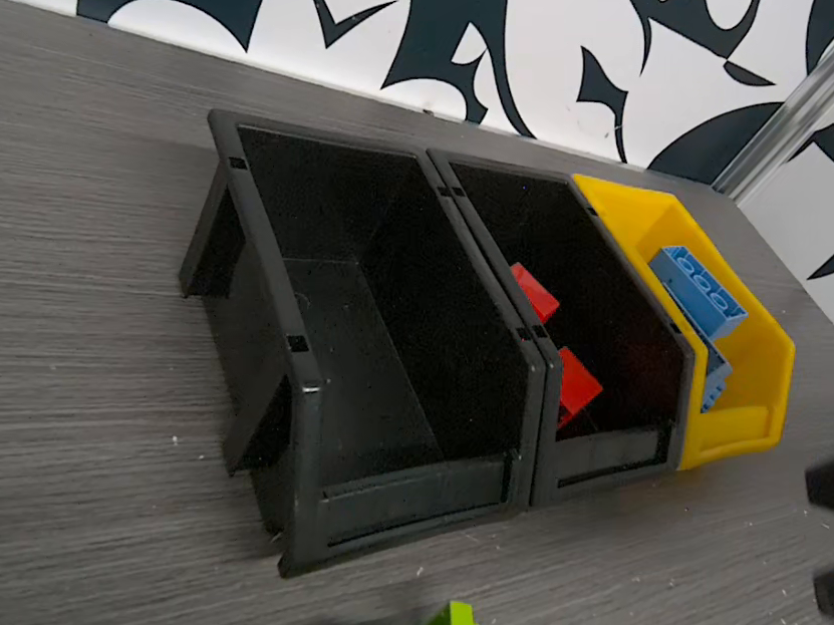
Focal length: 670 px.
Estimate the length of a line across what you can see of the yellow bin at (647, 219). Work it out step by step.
Actual size ≈ 18.5 cm
Edges: (658, 191), (753, 452)
Apparent size = √((753 − 658)² + (452 − 191)²) = 278 px
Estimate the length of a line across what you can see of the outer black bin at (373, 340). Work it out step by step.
Actual size ≈ 18.3 cm
Edges: (302, 129), (420, 534)
Apparent size = √((420 − 302)² + (534 − 129)²) = 422 px
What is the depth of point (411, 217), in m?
0.359
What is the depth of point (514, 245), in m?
0.448
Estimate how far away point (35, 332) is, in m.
0.280
